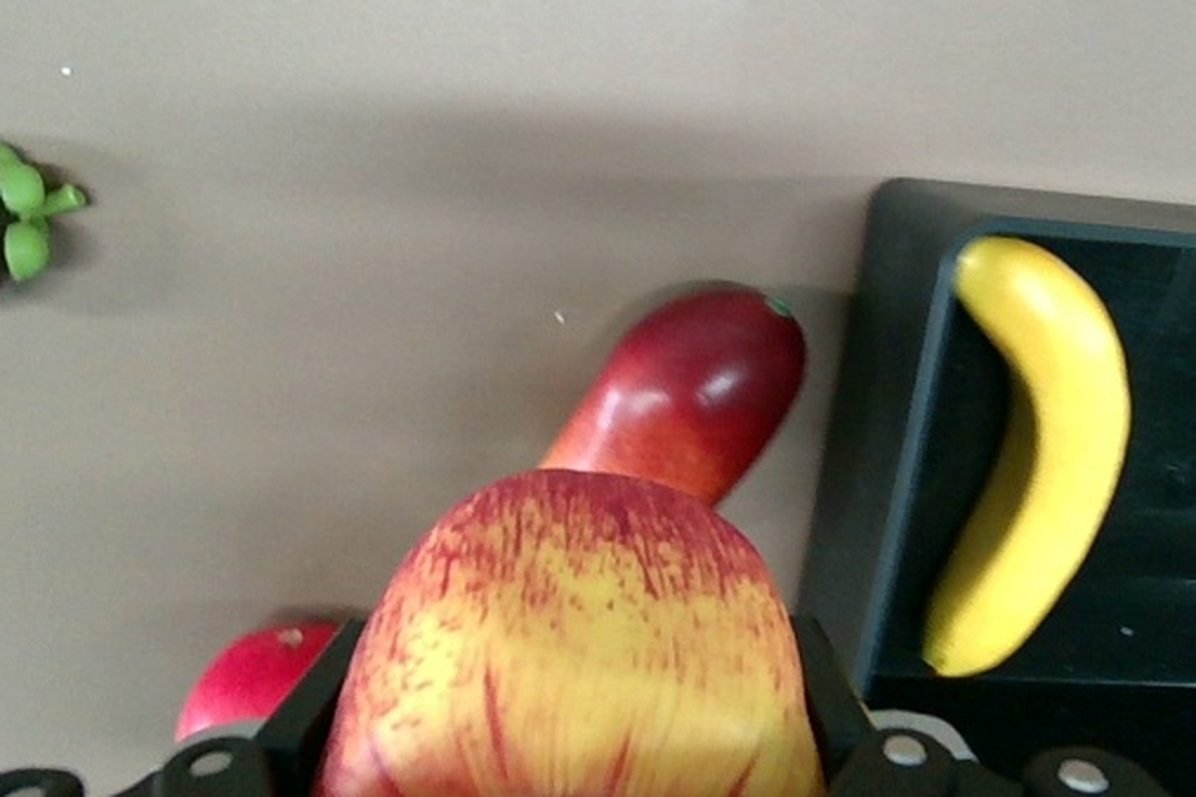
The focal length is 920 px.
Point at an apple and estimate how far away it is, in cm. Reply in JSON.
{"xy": [564, 666], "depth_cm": 9.8}
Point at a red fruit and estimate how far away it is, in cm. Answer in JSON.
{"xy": [255, 675], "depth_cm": 33.5}
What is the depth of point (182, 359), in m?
0.339
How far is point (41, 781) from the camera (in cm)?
10.5
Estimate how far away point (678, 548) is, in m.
0.119
